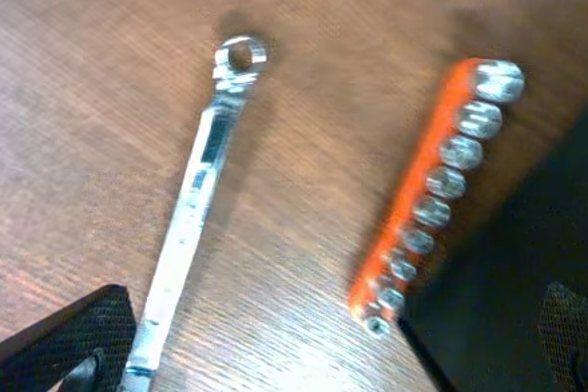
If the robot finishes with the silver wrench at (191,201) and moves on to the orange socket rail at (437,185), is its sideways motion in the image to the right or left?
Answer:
Right.
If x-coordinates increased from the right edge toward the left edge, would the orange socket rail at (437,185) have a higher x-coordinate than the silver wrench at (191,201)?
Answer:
No.
